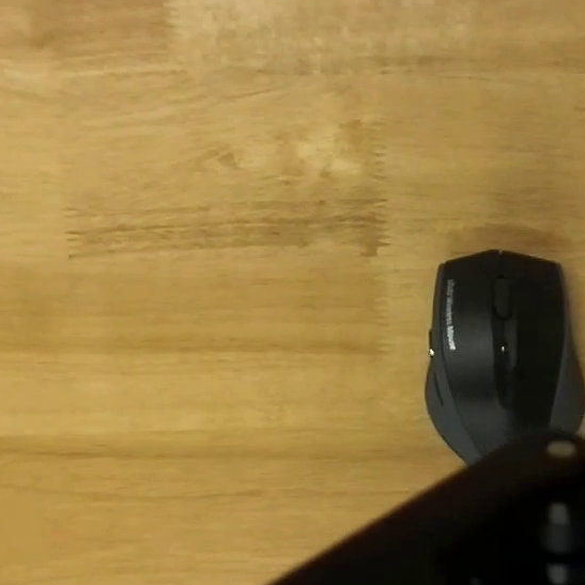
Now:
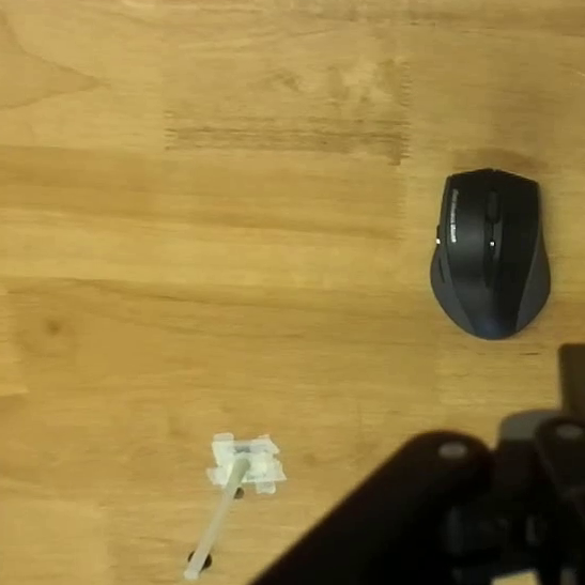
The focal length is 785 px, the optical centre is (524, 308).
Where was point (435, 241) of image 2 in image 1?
[429, 351]
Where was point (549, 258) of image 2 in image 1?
[581, 362]
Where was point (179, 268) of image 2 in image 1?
[92, 414]
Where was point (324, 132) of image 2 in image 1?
[275, 220]
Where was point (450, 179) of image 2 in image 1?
[444, 267]
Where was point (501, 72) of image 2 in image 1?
[500, 125]
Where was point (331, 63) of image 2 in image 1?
[279, 131]
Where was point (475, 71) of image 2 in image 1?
[467, 126]
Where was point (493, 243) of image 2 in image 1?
[505, 347]
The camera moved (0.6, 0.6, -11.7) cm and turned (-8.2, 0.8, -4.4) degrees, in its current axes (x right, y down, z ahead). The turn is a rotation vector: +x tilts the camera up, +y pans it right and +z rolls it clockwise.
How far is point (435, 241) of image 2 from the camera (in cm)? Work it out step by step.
In image 1: (429, 351)
Lens distortion: small
With the camera's turn undone = (429, 351) rotated by (8.2, -0.8, 4.4) degrees = (419, 231)
Disparity in x = 419 - 435 = -16 px
Pixels from centre = 419 - 524 = -105 px
Depth = (focal length × move right - pixels from centre × move ahead) / disparity = (785 × 0.6 - (-105) × (-11.7)) / (-16) = (471 - 1228.5) / (-16) = -757.5 / (-16) = 47.3 cm
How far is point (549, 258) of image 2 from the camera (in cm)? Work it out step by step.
In image 1: (581, 362)
Lens distortion: small
With the camera's turn undone = (581, 362) rotated by (8.2, -0.8, 4.4) degrees = (570, 253)
Disparity in x = 570 - 549 = 21 px
Pixels from centre = 570 - 524 = 46 px
Depth = (focal length × move right - pixels from centre × move ahead) / disparity = (785 × 0.6 - 46 × (-11.7)) / 21 = (471 - (-538.2)) / 21 = 1009.2 / 21 = 48.1 cm
